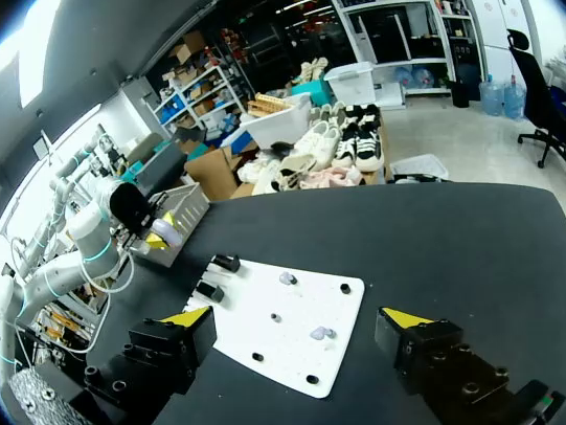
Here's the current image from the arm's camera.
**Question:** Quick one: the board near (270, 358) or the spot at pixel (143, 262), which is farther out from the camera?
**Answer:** spot at pixel (143, 262)

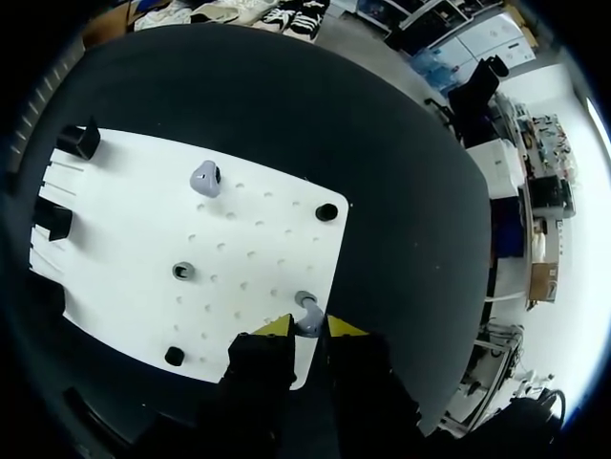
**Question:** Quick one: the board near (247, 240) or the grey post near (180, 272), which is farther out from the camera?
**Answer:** board

